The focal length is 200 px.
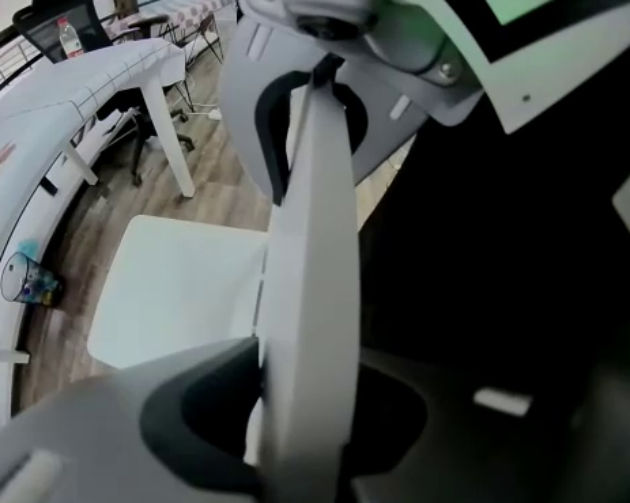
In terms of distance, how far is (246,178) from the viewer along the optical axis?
104.4 cm

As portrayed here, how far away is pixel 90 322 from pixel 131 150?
1.070m

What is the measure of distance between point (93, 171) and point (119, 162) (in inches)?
7.11

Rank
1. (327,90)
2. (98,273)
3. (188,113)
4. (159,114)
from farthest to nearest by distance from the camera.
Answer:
(188,113)
(98,273)
(159,114)
(327,90)

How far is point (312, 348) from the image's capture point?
2.51 inches

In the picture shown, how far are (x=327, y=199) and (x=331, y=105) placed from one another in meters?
0.064

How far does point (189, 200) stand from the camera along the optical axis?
90.0cm

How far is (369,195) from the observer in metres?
1.224

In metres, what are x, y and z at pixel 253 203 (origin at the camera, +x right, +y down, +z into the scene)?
(-0.309, -0.249, 0.999)

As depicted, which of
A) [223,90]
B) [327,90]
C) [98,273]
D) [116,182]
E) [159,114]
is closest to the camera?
[223,90]

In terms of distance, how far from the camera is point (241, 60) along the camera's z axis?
6.1cm

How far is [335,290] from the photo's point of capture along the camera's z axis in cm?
7.5

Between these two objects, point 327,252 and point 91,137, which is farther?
point 91,137

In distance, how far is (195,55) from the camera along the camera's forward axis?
141.0 cm

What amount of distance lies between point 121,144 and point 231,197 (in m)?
0.923

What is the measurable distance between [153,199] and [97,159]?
57.6 centimetres

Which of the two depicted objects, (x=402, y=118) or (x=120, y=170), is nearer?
(x=402, y=118)

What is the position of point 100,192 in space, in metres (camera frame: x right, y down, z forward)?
(-1.210, -0.330, 0.752)

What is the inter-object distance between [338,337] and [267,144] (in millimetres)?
95

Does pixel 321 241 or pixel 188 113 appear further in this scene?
pixel 188 113

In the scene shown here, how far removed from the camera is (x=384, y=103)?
7.9 centimetres

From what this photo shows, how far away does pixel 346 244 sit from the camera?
0.084 m

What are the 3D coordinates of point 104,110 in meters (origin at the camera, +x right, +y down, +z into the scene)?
(-0.948, -0.661, 0.513)
